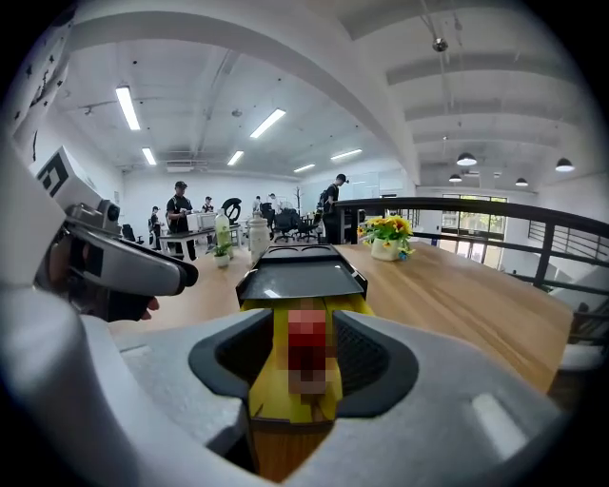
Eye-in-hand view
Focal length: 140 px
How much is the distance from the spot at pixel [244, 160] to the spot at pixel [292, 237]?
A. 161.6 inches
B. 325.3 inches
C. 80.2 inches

A. 161.6 inches

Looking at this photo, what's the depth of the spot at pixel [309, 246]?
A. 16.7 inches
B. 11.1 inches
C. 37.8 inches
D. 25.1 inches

A. 16.7 inches

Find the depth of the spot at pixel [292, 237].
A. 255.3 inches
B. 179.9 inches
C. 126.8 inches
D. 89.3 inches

B. 179.9 inches

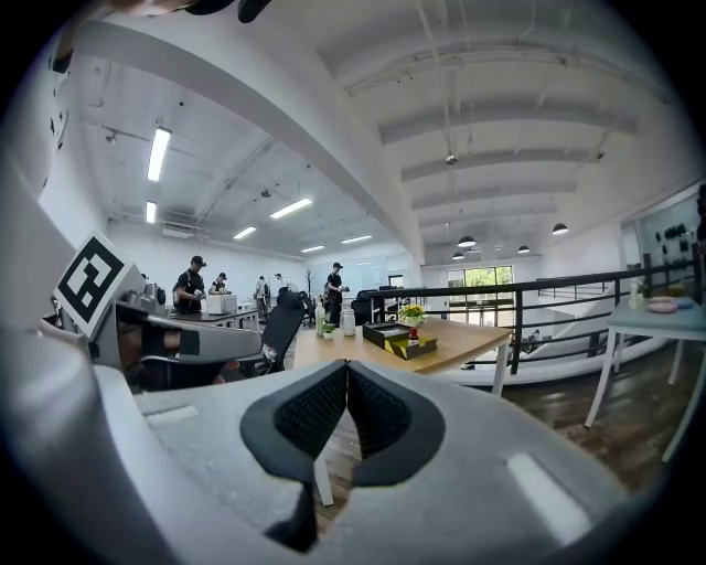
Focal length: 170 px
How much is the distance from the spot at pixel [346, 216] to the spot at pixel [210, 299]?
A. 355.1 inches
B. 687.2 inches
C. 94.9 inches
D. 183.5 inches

D. 183.5 inches

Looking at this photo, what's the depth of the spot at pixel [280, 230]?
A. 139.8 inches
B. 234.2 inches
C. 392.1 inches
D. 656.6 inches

B. 234.2 inches

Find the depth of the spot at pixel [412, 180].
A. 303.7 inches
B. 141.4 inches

B. 141.4 inches

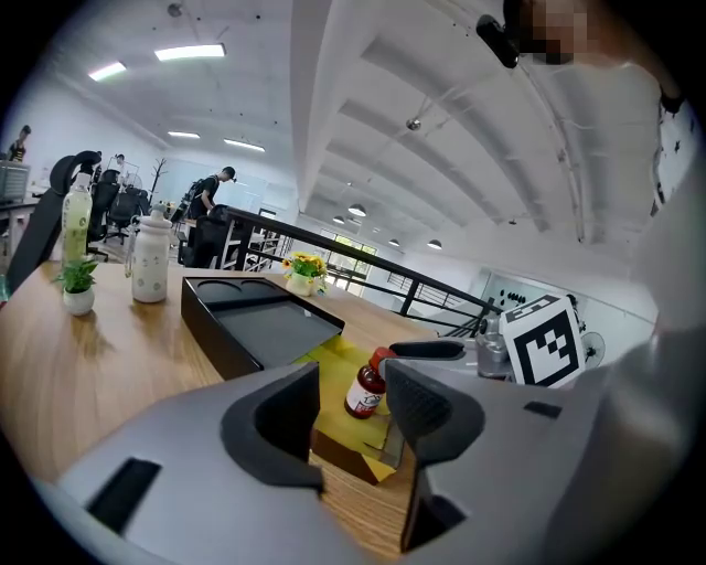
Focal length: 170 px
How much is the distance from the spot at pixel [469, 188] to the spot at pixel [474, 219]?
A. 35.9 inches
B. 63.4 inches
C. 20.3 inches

B. 63.4 inches

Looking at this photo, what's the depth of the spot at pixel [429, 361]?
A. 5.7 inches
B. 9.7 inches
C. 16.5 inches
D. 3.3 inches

A. 5.7 inches

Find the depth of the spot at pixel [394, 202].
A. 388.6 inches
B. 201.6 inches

B. 201.6 inches

